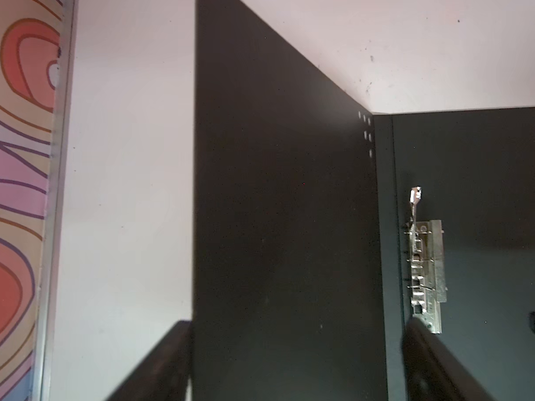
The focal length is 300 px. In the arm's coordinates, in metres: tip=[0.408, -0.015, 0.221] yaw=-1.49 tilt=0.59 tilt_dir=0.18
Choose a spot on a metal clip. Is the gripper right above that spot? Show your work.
Metal clip: at (423, 232)
Where the gripper would land: (302, 252)
Error right in the picture ≈ 0.117 m
Error up in the picture ≈ 0.020 m
Picture right, in the arm's axes = (cos(yaw), sin(yaw)) = (cos(-1.49), sin(-1.49)) = (0.081, -0.997)
Picture up, in the arm's axes = (-sin(yaw), cos(yaw)) = (0.997, 0.081)
Move = error right × picture right + error up × picture up = 0.117 × (0.081, -0.997) + 0.020 × (0.997, 0.081) = (0.029, -0.115) m
New position = tip + move = (0.408, -0.015) + (0.029, -0.115) = (0.437, -0.130) m
Length of the move = √(0.029² + (-0.115)²) = 0.119 m
Lined up (within 0.02 m)? 0.119 ≥ 0.02, so no
